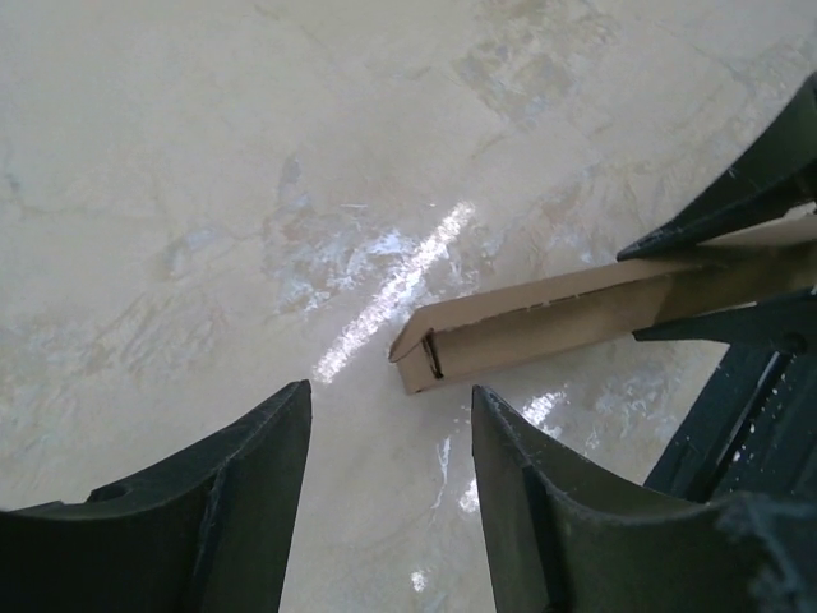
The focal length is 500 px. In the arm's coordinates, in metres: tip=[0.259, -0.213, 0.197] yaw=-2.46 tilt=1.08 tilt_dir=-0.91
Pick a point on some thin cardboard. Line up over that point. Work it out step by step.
Thin cardboard: pixel (464, 337)
Where the gripper would land: (385, 414)
Error right in the image ~ 0.031 m
Error up in the image ~ 0.027 m
Image right, in the arm's axes = (cos(yaw), sin(yaw)) = (cos(-2.46), sin(-2.46)) = (-0.777, -0.630)
Image up, in the arm's axes = (-sin(yaw), cos(yaw)) = (0.630, -0.777)
Move = error right * image right + error up * image up = 0.031 * (-0.777, -0.630) + 0.027 * (0.630, -0.777) = (-0.007, -0.041) m
Goal = tip + move = (0.259, -0.213) + (-0.007, -0.041) = (0.252, -0.254) m
Length of the move = sqrt((-0.007)**2 + (-0.041)**2) = 0.042 m
Lined up already (within 0.02 m)? 0.042 >= 0.02, so no
